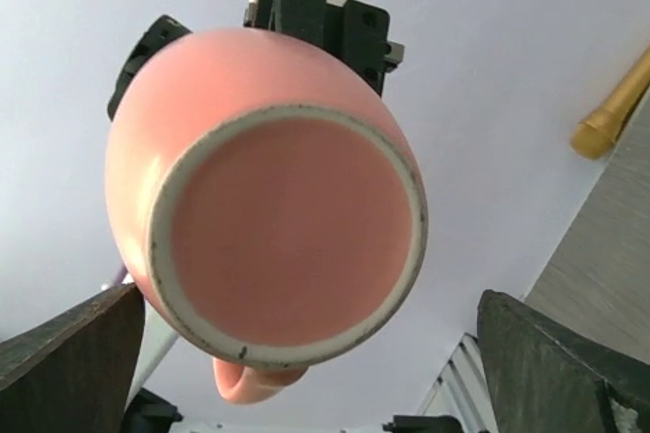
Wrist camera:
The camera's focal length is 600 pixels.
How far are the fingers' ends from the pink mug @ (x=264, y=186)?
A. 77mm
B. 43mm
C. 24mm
B
